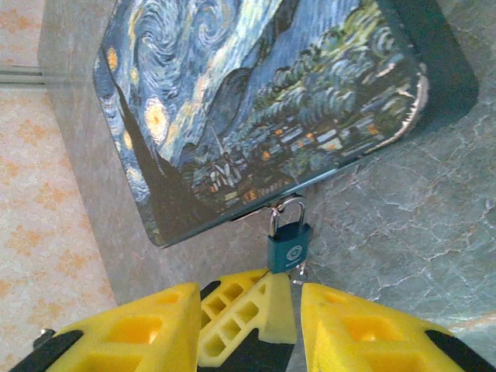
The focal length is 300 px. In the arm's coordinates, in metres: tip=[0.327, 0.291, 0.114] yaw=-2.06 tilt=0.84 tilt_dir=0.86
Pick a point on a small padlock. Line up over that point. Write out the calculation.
Small padlock: pixel (290, 239)
Where the gripper would land: (388, 216)
Gap right in the image: about -0.035 m
Gap up in the image: about -0.014 m
Image right, in the arm's axes = (cos(yaw), sin(yaw)) = (cos(-2.06), sin(-2.06)) = (-0.470, -0.883)
Image up, in the arm's axes = (-sin(yaw), cos(yaw)) = (0.883, -0.470)
Move = gap right * image right + gap up * image up = -0.035 * (-0.470, -0.883) + (-0.014) * (0.883, -0.470) = (0.004, 0.037) m
Target = tip + move = (0.327, 0.291) + (0.004, 0.037) = (0.331, 0.328) m
Distance to move = sqrt(0.004^2 + 0.037^2) = 0.037 m
Lined up before the move (within 0.02 m)? 0.037 >= 0.02, so no
